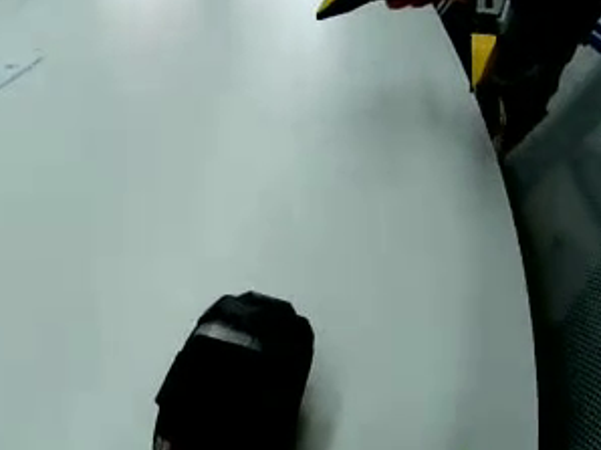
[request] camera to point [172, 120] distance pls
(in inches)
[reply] 15.0 in
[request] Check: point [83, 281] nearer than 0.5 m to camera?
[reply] yes
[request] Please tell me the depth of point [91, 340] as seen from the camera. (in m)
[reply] 0.211 m
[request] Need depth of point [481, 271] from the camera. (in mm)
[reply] 295 mm
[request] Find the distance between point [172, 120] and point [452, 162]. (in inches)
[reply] 10.6 in
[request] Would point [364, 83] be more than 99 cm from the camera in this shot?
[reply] no
